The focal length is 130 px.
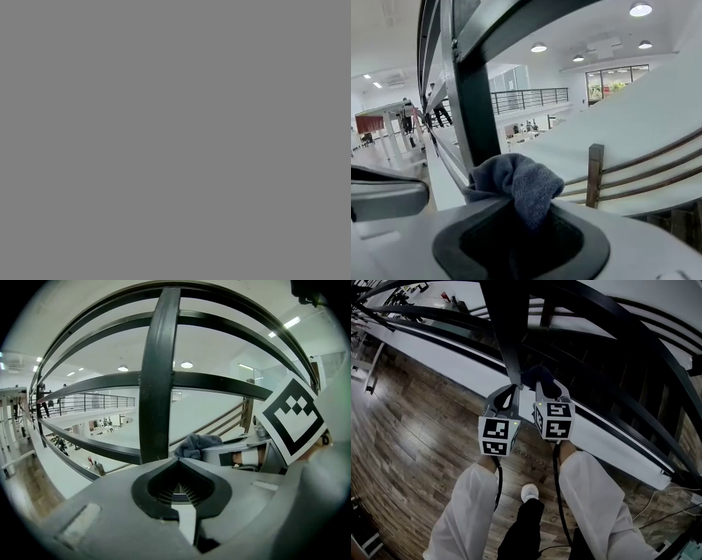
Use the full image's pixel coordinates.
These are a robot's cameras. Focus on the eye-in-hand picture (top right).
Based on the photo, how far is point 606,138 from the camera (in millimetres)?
1395

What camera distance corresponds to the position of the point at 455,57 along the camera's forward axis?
4.54 inches

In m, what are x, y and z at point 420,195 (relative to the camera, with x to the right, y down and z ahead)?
(-0.081, 0.043, 0.082)

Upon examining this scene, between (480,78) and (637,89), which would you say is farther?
(637,89)

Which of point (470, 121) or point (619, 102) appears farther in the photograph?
point (619, 102)

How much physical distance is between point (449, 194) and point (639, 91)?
5.755 ft

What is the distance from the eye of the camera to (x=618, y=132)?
126.8 cm

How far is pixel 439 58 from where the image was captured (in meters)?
3.249

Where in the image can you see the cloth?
(516,178)

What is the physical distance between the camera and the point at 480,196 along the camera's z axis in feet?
0.358

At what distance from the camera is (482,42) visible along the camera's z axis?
0.085m

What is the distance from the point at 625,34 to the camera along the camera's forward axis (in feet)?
12.317

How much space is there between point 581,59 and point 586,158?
556.2 cm

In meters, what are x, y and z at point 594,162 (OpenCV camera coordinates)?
(0.803, 0.272, 1.461)

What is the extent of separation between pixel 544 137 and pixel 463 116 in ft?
6.597

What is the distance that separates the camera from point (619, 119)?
1.228 m

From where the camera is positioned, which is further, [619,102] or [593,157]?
[593,157]

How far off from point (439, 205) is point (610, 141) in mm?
1655
